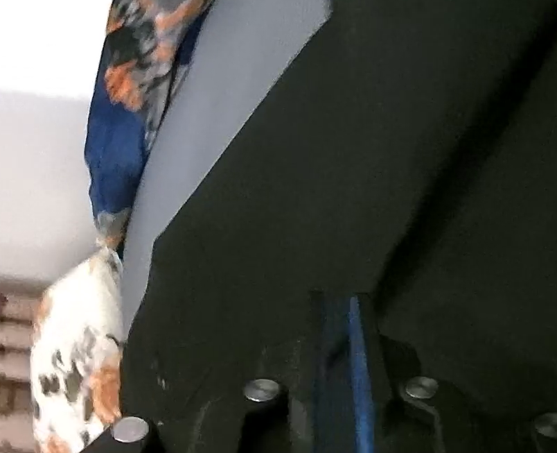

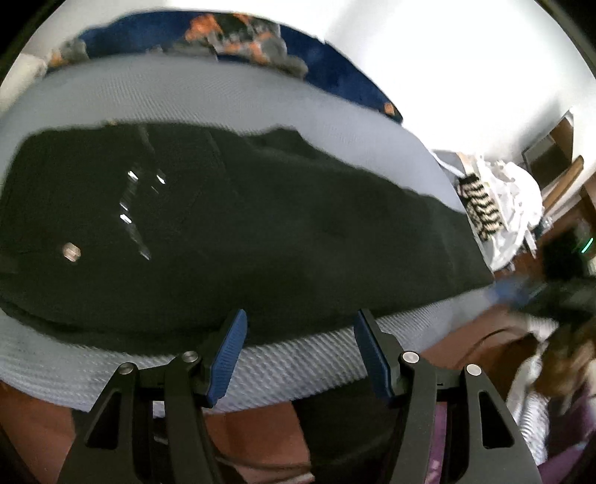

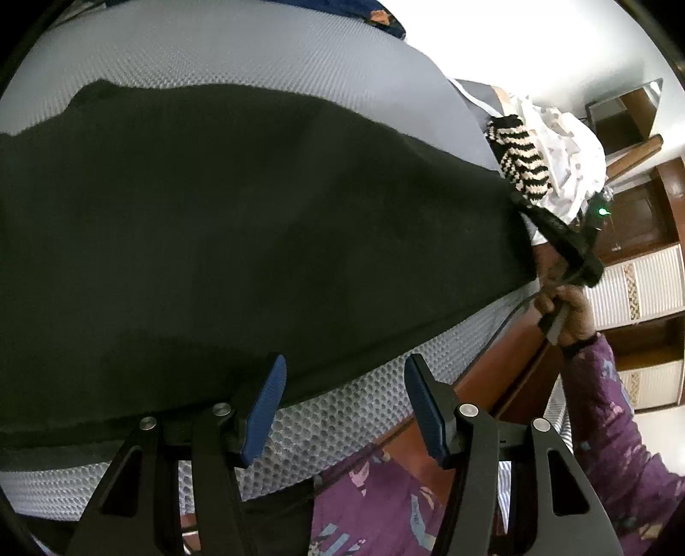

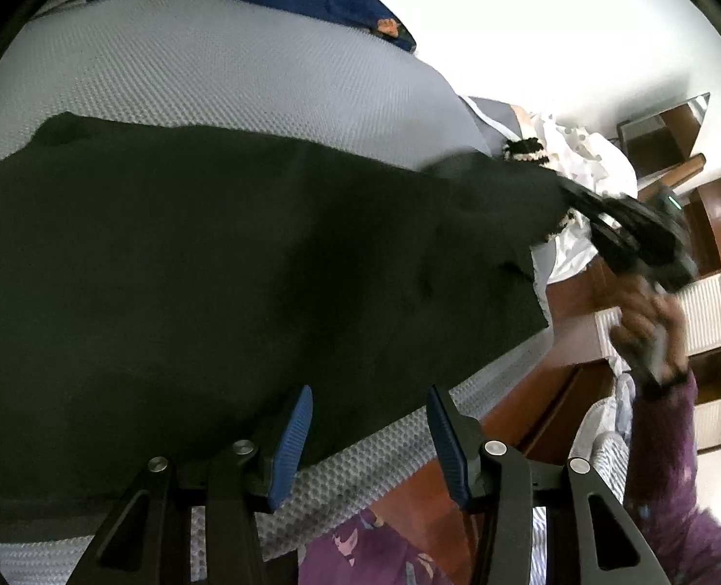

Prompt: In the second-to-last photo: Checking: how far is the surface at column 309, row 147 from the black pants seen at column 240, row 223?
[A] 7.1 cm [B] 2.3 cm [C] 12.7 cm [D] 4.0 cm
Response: [A]

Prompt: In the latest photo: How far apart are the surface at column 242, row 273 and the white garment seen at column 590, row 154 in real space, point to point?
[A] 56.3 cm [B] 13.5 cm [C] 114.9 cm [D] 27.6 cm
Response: [C]

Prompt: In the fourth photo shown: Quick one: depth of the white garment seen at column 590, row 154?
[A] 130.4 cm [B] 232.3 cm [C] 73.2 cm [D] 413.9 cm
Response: [C]

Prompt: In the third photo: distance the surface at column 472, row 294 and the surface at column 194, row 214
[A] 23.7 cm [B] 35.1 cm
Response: [A]

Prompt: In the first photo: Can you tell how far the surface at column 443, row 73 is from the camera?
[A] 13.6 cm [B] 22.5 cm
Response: [A]

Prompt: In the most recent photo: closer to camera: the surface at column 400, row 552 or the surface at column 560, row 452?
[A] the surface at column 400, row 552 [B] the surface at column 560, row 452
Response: [A]

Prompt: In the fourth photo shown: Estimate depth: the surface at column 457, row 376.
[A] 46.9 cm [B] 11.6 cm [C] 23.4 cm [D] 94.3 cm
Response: [C]

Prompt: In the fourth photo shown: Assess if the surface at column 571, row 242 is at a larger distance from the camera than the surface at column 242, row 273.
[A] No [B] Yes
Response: [B]

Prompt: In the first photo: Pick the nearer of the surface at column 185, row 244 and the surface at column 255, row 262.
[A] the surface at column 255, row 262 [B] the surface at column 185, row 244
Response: [A]

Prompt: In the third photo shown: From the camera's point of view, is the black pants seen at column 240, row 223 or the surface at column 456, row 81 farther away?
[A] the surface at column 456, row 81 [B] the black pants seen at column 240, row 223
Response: [A]

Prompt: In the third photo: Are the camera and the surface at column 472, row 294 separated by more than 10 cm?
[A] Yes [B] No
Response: [A]

